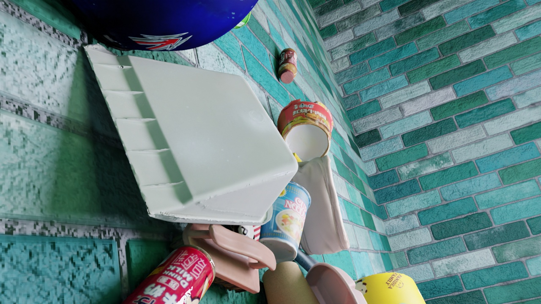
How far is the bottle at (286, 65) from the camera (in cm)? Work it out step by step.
Edge pixels: (288, 48), (287, 83)
Physical span ≈ 11.2 cm
Span in the image = √((288 − 287)² + (83 − 48)²) = 35 px
Focal length ≈ 390 px
Depth = focal length × physical span ÷ span in the image = 390 × 11.2 ÷ 35 = 124.8 cm
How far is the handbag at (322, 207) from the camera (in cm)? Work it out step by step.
Edge pixels: (305, 161), (327, 254)
Physical span ≈ 20.7 cm
Span in the image = √((327 − 305)² + (254 − 161)²) = 96 px
Depth = focal length × physical span ÷ span in the image = 390 × 20.7 ÷ 96 = 84.1 cm
